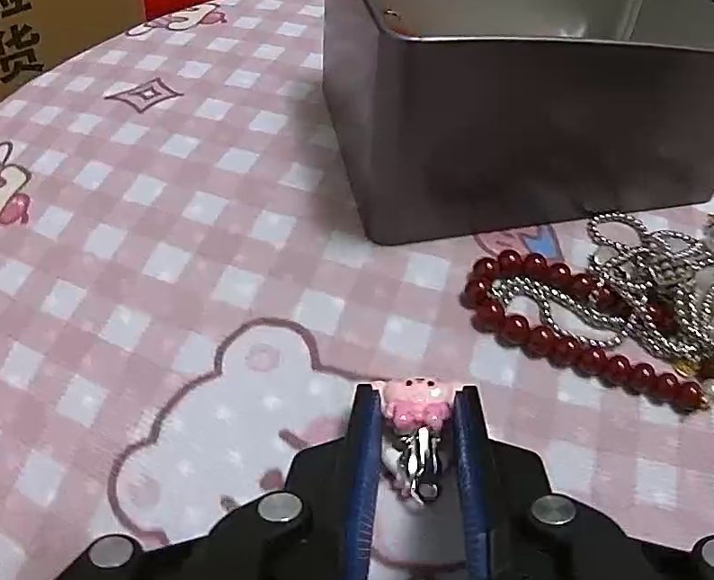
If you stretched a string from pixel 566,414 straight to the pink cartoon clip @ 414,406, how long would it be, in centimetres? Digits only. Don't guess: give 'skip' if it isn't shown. 4.0
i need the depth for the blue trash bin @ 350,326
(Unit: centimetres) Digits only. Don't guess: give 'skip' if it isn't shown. skip
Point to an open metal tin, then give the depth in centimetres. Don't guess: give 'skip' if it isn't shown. 532,124, 13.5 centimetres
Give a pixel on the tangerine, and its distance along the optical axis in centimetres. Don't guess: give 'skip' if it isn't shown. skip
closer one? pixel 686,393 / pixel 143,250 pixel 686,393
